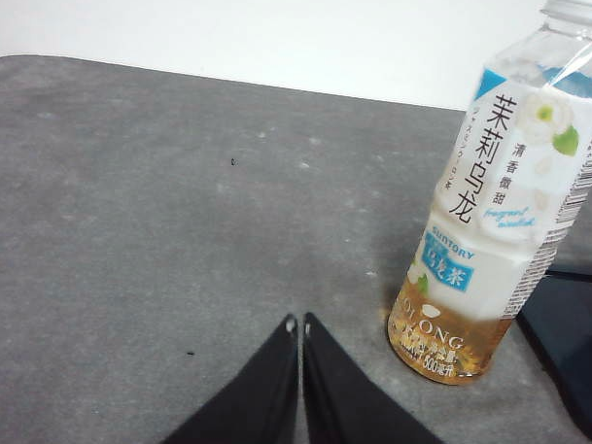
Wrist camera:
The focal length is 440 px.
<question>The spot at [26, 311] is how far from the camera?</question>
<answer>265 millimetres or so.</answer>
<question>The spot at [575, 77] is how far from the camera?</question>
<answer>166 millimetres or so.</answer>
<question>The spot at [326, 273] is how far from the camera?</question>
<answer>329 millimetres or so.</answer>
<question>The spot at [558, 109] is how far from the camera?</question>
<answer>166 millimetres or so.</answer>
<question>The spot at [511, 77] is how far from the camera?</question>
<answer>180 millimetres or so.</answer>
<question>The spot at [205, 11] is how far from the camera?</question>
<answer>644 millimetres or so.</answer>
